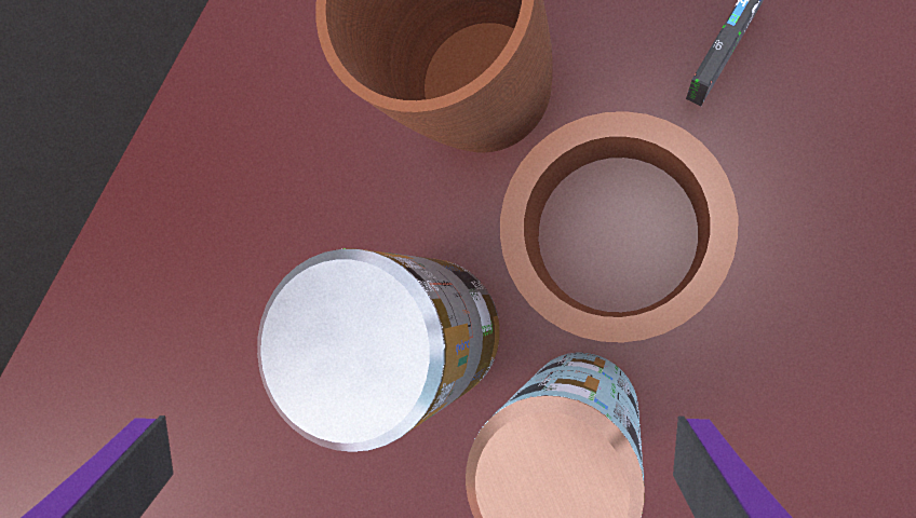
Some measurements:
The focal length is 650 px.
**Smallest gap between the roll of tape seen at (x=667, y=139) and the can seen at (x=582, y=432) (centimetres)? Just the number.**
1

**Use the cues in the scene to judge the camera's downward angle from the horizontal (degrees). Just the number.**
75

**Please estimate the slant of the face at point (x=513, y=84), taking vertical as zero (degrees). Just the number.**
1

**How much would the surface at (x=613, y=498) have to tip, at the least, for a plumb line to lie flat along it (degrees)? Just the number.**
90

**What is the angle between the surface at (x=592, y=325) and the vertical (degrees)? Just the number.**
90

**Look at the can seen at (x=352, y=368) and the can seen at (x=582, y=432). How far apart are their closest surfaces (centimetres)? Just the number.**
2

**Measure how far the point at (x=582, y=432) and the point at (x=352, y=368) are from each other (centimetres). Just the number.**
9

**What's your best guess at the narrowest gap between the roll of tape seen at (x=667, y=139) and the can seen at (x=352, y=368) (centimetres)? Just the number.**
2

